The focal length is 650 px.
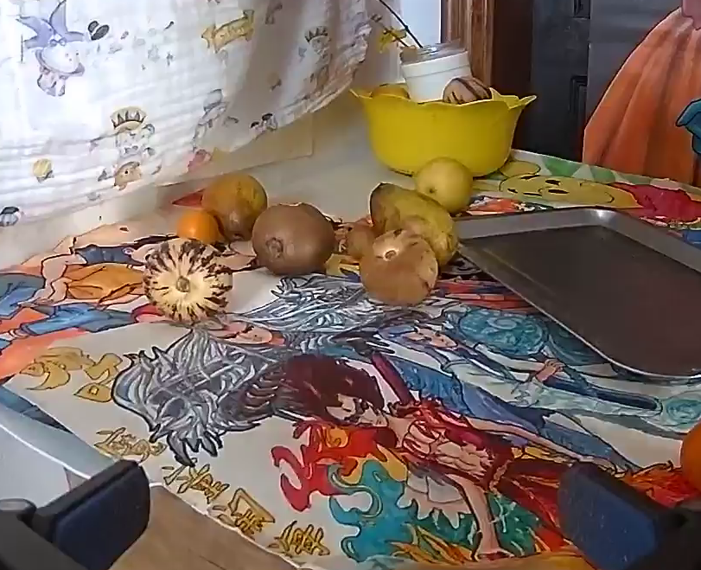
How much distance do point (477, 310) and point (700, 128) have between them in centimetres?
76.1

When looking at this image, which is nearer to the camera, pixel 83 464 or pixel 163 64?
pixel 83 464

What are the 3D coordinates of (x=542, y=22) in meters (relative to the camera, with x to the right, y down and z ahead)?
(0.321, -0.445, 0.983)

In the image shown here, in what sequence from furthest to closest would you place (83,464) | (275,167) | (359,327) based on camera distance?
(275,167) > (359,327) > (83,464)

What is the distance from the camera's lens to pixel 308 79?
67.3 centimetres

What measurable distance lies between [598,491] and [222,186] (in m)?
0.445

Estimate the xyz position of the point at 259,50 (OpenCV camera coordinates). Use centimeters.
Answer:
(-9.2, -23.9, 61.9)

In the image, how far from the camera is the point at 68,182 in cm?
42.2

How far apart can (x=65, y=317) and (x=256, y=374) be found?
0.478ft

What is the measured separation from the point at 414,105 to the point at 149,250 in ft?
1.088

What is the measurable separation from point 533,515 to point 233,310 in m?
0.230

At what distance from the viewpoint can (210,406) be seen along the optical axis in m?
0.266

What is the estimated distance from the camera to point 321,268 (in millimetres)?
452

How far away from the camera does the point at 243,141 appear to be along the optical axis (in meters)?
0.609

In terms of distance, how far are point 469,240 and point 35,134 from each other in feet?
1.144

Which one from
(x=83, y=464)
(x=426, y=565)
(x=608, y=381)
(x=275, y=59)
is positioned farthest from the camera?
(x=275, y=59)

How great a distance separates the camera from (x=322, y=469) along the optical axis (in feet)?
0.758

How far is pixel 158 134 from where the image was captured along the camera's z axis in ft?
1.590

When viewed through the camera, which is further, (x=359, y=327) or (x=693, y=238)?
(x=693, y=238)

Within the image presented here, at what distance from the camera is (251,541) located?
7.56 inches

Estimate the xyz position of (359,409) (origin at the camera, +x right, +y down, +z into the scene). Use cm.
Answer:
(0.4, 5.3, 26.8)

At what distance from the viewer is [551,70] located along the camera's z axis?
100.4 centimetres

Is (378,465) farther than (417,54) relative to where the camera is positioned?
No
